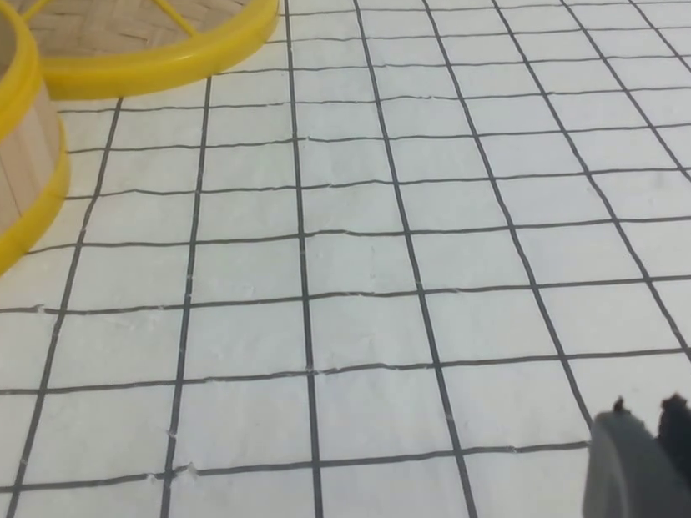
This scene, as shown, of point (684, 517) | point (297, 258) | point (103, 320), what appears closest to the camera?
point (684, 517)

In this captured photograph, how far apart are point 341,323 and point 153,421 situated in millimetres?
82

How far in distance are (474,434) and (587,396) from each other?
0.046 m

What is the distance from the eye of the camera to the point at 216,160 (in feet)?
1.282

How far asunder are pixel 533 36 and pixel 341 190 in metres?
0.211

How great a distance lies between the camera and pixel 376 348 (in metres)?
0.291

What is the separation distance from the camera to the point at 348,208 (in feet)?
1.177

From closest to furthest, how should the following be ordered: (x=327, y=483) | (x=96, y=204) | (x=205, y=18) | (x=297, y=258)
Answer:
(x=327, y=483) < (x=297, y=258) < (x=96, y=204) < (x=205, y=18)

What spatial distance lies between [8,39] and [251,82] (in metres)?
0.133

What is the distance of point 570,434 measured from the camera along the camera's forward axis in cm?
26.0

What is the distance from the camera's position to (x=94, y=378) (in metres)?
0.281

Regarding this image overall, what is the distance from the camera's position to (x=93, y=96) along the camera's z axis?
1.429 feet

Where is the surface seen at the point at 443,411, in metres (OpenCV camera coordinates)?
(0.035, 0.055, 0.268)

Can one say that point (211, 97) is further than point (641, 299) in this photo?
Yes

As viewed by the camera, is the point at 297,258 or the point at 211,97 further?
the point at 211,97

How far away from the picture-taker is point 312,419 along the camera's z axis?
0.266 metres

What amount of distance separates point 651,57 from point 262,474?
37.1cm

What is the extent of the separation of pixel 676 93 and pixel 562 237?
6.36 inches

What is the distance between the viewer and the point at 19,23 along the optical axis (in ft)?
1.185

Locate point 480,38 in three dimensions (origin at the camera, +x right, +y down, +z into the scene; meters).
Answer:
(0.088, -0.143, 0.498)

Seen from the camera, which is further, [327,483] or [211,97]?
[211,97]

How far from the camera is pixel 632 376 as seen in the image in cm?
28.0

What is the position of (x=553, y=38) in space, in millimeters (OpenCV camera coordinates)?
(135, -143, 498)
